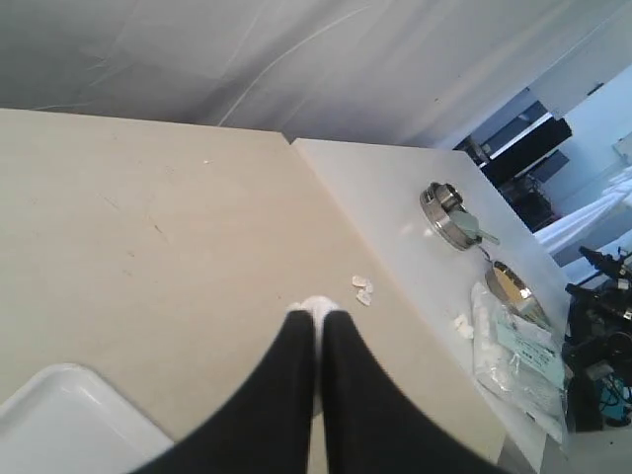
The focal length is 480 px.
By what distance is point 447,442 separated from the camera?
0.217 feet

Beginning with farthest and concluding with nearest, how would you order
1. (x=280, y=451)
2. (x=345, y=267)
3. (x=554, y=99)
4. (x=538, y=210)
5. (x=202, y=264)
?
(x=538, y=210), (x=554, y=99), (x=345, y=267), (x=202, y=264), (x=280, y=451)

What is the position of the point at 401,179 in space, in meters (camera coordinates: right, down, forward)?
(0.242, -0.099, 1.369)

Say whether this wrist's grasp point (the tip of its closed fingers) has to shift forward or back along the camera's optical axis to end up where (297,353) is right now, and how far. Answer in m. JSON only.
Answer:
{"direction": "back", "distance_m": 0.027}

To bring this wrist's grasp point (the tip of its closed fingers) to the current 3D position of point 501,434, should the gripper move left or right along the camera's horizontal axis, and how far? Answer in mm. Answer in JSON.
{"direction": "right", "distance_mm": 315}

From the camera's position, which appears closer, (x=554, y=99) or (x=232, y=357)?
(x=232, y=357)

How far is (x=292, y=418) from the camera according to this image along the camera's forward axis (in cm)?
7.2

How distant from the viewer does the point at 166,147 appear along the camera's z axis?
0.71 metres

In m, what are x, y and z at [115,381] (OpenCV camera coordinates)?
(-0.175, 0.146, 0.430)

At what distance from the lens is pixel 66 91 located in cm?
74.6

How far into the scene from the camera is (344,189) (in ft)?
3.42

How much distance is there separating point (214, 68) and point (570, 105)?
3.83 m

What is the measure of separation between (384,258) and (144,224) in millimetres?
517

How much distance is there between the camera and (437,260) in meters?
1.16

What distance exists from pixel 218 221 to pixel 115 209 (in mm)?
151

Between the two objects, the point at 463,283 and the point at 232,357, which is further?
the point at 463,283

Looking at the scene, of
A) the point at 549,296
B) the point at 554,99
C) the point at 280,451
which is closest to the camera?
the point at 280,451

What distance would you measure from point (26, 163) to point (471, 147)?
413.6 centimetres

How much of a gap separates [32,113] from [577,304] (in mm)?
1787

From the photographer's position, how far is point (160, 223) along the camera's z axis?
0.60m

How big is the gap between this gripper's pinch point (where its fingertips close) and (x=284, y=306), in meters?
0.55

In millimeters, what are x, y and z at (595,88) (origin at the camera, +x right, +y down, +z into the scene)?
(2160, -971, 3784)

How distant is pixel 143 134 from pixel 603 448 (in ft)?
5.10

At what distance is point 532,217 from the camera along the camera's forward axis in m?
4.96

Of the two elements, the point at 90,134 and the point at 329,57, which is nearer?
the point at 90,134

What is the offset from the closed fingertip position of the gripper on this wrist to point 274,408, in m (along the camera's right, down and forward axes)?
(-0.008, -0.002, -0.045)

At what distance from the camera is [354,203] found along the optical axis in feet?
3.38
